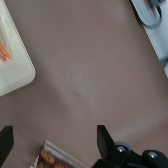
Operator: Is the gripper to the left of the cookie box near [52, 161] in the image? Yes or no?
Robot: No.
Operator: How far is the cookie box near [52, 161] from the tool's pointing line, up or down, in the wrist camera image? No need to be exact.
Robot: 23 cm down.
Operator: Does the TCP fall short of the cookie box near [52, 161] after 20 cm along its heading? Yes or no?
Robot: Yes.
